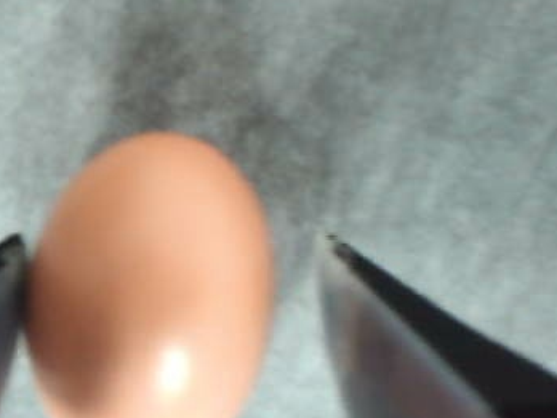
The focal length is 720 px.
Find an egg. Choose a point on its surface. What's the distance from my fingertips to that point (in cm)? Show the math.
Where the fingertips would meet: pixel (183, 252), depth ≈ 13.4 cm
Egg: pixel (151, 295), depth ≈ 11.0 cm
Ahead = object depth - fingertip depth = 11.0 - 13.4 = -2.4 cm
Right of the fingertips ≈ -0.5 cm
Down from the fingertips ≈ 0.2 cm
Distance = √(ahead² + right² + down²) = √((-2.4)² + (-0.5)² + 0.2²) = 2.5 cm
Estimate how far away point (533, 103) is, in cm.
13.7
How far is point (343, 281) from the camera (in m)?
0.118
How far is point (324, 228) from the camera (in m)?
0.144
